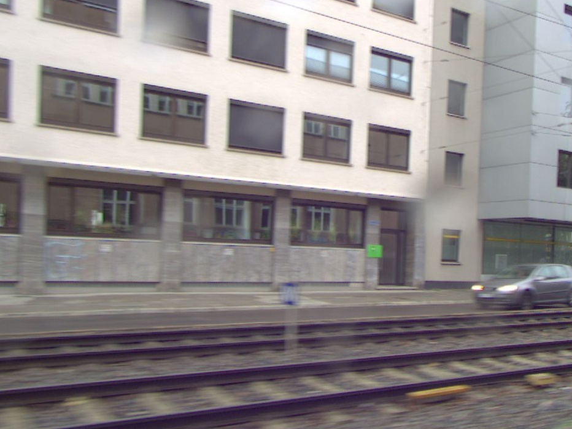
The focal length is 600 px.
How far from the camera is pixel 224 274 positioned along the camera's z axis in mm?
21418

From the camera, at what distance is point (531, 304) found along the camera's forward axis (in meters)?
16.4

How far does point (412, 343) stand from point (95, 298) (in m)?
10.3

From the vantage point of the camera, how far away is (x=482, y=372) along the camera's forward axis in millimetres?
7073

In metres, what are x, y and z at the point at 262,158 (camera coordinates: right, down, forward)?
(-0.80, -1.94, 22.29)

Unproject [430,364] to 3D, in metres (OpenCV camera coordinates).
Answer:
(2.01, 2.00, 8.17)

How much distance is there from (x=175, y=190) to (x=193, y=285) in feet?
10.4

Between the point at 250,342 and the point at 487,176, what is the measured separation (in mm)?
20204

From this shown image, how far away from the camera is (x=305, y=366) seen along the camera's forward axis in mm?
7437

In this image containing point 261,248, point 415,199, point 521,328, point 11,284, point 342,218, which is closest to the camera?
point 521,328

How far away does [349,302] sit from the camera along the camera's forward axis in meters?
18.8

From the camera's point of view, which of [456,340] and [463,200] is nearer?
[456,340]

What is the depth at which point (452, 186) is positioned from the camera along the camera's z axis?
2672 centimetres

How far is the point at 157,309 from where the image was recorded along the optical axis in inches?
636

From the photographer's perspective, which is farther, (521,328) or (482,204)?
(482,204)

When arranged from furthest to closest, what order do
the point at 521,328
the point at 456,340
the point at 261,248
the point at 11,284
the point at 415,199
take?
the point at 415,199 → the point at 261,248 → the point at 11,284 → the point at 521,328 → the point at 456,340

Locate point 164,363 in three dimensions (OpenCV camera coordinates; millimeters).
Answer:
(-1535, 1832, 7717)

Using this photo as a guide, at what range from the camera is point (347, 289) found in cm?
2157

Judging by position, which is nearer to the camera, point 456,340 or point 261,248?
point 456,340

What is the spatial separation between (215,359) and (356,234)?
55.1 ft

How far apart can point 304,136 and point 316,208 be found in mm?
3259

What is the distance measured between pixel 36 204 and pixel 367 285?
12403 millimetres

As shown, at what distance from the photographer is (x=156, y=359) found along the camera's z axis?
7966 millimetres
